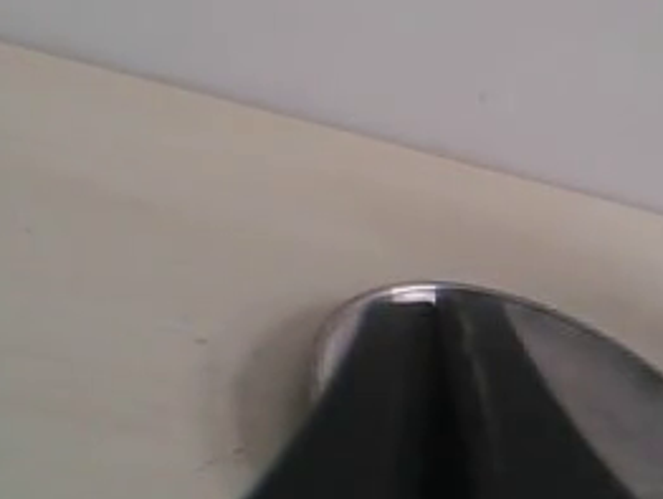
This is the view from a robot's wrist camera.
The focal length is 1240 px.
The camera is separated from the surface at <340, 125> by seventy-three centimetres.
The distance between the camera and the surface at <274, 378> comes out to fifty-one centimetres.
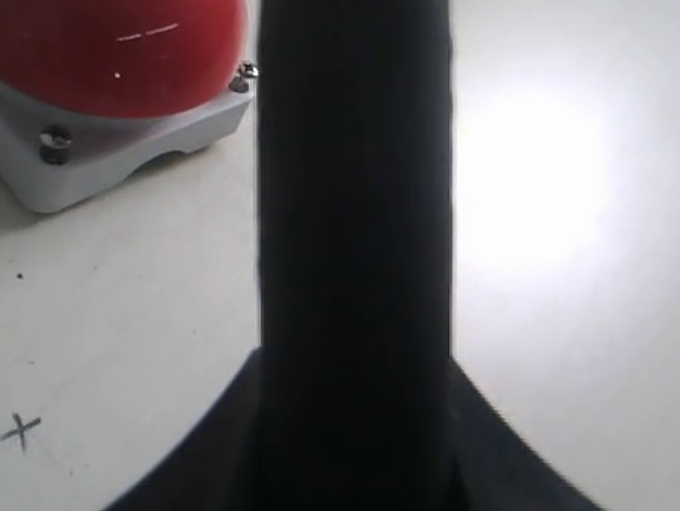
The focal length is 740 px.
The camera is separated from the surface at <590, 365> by thirty-one centimetres.
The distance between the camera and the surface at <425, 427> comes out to nine centimetres.
